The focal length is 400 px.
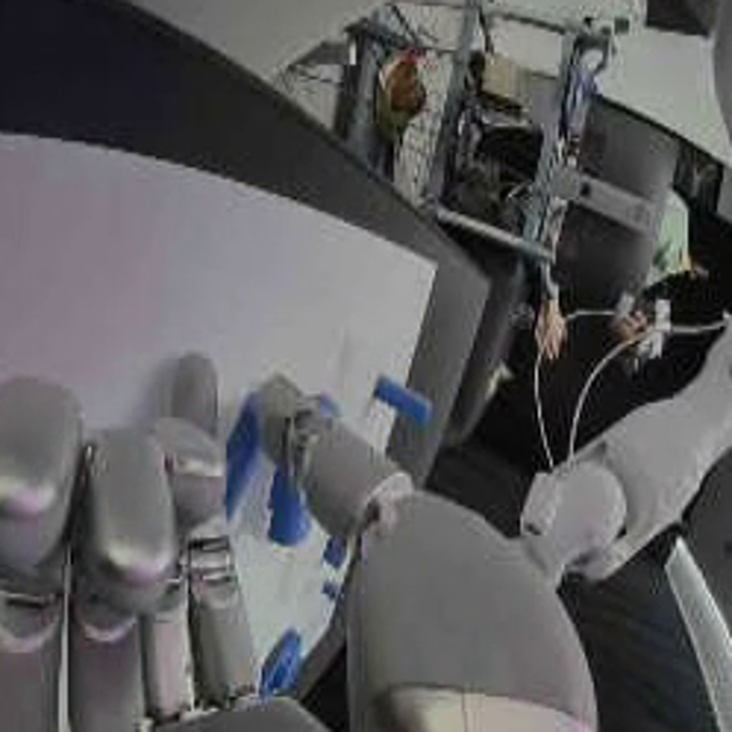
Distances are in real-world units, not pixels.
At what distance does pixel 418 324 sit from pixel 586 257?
109.2 cm

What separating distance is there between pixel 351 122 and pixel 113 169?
4.665 ft

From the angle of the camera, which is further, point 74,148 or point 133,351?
point 133,351

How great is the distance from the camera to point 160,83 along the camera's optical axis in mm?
96

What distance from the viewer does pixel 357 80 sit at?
51.88 inches

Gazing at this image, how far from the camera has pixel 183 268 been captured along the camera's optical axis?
0.120 m

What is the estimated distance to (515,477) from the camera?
9.026ft

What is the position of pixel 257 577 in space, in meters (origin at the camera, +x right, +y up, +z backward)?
(-0.067, -0.108, -0.229)

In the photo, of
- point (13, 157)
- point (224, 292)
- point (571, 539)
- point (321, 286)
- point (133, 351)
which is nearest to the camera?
point (13, 157)

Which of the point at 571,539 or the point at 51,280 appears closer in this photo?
the point at 51,280

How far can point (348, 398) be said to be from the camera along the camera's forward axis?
26.7cm

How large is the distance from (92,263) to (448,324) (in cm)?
45.3

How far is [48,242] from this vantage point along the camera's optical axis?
0.249ft

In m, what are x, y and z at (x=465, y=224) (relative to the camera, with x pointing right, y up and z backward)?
(0.328, 0.367, -1.275)

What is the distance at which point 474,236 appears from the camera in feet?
4.562

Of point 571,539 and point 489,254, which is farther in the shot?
point 489,254

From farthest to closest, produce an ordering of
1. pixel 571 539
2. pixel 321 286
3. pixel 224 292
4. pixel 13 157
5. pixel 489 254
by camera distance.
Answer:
pixel 489 254 → pixel 571 539 → pixel 321 286 → pixel 224 292 → pixel 13 157

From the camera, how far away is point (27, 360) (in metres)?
0.076

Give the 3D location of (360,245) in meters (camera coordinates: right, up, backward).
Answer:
(-0.002, 0.055, -0.226)

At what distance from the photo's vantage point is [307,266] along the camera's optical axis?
18.4cm

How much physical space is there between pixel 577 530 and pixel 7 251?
1.587ft

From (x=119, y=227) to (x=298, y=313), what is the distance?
0.100 metres

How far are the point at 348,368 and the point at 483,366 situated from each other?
4.359 ft
